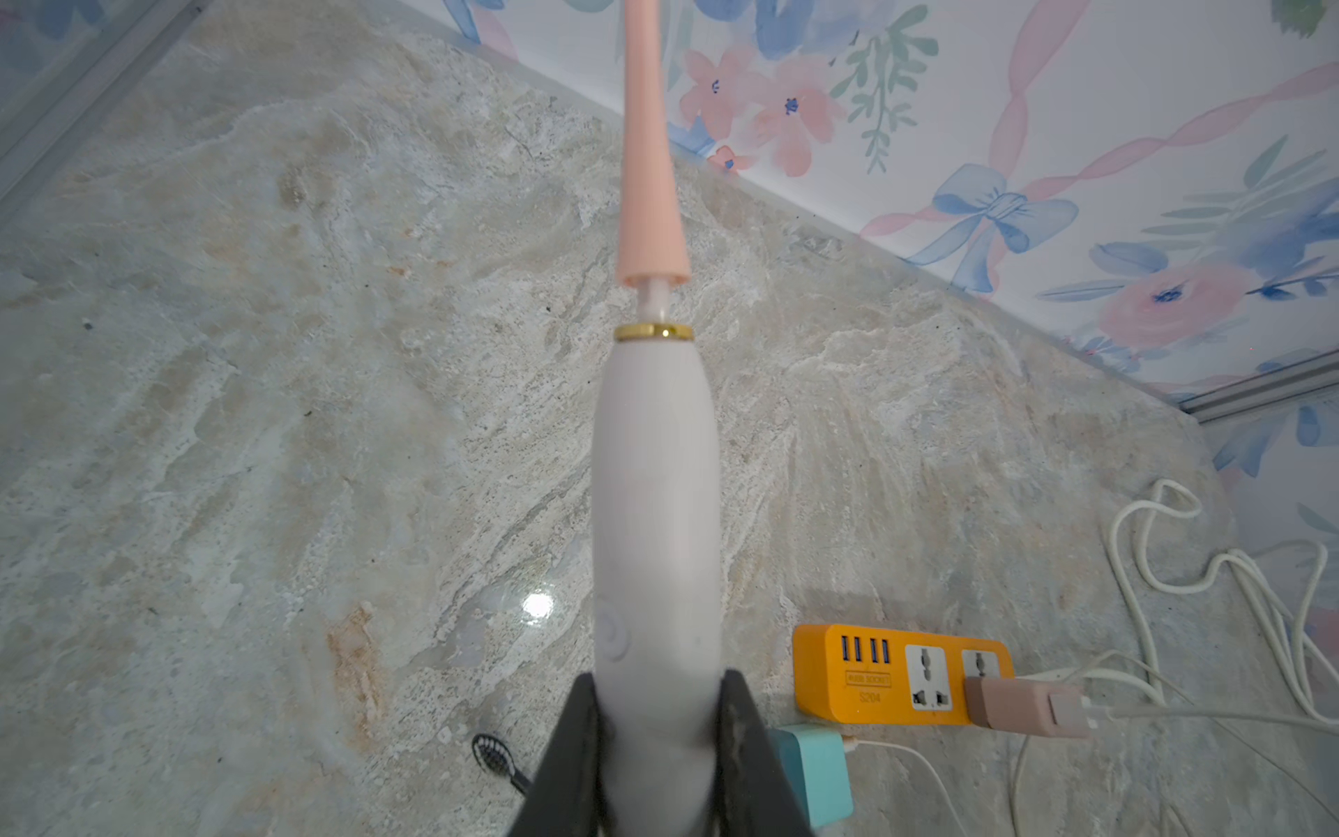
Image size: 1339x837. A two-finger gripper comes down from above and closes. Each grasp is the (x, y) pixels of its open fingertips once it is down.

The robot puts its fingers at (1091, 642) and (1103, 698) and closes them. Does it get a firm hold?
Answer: Yes

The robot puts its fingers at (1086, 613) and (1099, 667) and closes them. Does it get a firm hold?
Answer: No

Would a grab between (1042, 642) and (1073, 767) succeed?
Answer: No

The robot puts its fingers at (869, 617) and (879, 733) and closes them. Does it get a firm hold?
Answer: Yes

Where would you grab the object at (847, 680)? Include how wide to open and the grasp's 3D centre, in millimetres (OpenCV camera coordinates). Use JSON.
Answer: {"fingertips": [[891, 614], [905, 739]], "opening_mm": 69, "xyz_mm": [159, 155, 312]}

